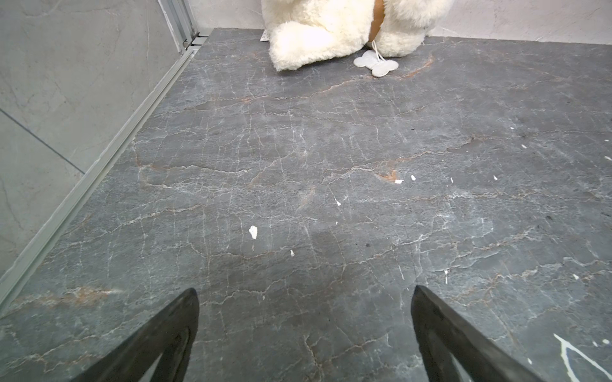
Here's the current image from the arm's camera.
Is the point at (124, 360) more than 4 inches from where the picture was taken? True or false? False
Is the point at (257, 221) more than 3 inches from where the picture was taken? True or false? True
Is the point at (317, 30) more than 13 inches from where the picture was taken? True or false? False
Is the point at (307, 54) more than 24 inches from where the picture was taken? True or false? False
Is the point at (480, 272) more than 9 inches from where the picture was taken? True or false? False
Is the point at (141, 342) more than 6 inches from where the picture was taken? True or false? False
